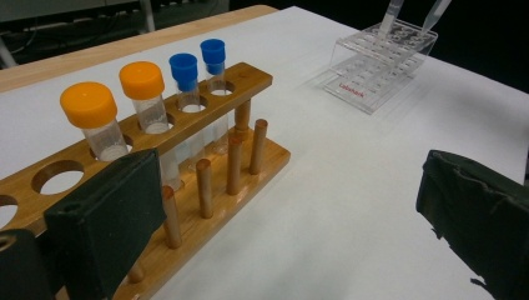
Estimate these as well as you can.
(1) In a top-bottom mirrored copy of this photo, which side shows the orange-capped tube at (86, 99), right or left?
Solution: Left
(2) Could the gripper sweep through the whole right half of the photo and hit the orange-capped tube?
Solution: No
